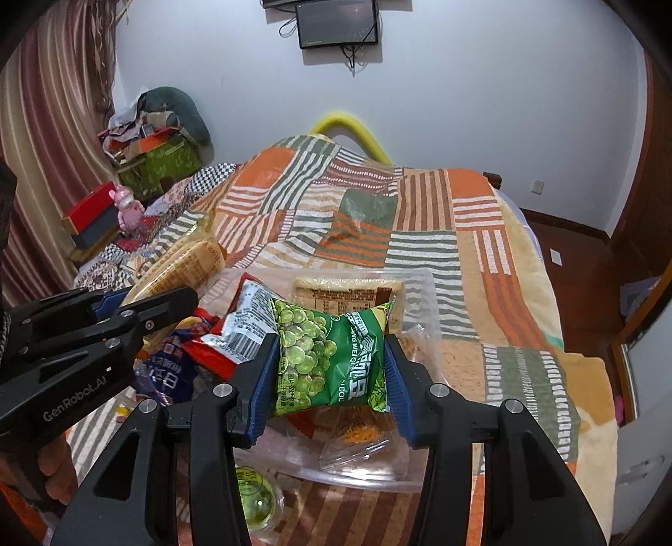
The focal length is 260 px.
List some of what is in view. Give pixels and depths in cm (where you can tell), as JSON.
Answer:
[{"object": "green pea packet", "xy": [332, 357], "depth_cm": 10.6}, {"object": "clear plastic tub", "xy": [424, 294]}, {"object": "wafer pack", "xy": [345, 294], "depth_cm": 15.9}, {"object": "patchwork blanket", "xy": [378, 219], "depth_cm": 48.6}, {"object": "red-and-silver packet", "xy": [235, 332], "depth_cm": 15.0}]

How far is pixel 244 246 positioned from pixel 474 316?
41.4 centimetres

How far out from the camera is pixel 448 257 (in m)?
0.387

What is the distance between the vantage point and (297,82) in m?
1.111

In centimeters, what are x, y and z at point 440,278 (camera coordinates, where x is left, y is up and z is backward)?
(-16.2, 0.1, -35.4)

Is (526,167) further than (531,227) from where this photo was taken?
No

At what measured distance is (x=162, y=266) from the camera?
127mm

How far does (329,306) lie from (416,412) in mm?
100

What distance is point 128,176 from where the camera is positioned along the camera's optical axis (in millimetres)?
1187

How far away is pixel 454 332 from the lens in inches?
9.04

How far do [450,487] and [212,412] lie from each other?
0.216 feet

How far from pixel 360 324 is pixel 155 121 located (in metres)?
1.841

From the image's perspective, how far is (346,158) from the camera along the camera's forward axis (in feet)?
2.277

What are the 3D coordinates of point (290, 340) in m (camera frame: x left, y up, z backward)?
(0.016, -0.026, -0.105)

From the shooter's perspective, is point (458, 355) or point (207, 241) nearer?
point (207, 241)

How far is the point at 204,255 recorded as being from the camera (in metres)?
0.139

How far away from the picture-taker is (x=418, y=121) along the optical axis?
1.144m

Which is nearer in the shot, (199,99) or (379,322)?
(379,322)
